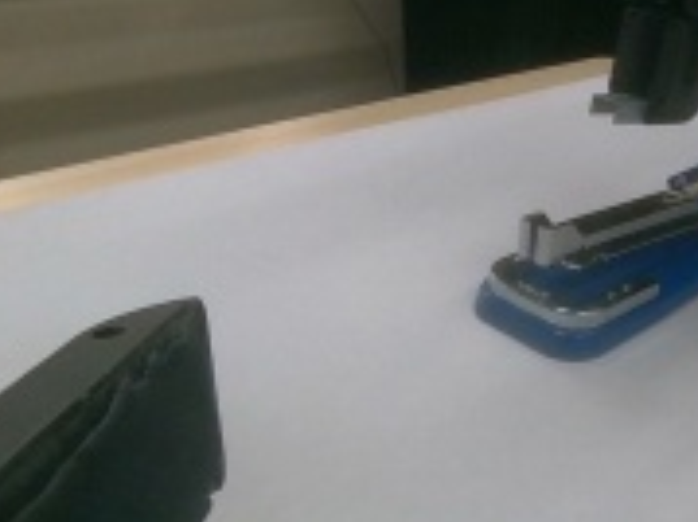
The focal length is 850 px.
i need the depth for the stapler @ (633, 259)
30.9 centimetres.
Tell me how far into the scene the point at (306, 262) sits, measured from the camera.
35.9 centimetres.
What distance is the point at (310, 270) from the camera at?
35.4 centimetres.
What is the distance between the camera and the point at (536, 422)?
25.8 centimetres.
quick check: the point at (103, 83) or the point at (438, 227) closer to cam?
The point at (438, 227).
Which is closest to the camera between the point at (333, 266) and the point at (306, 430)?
The point at (306, 430).
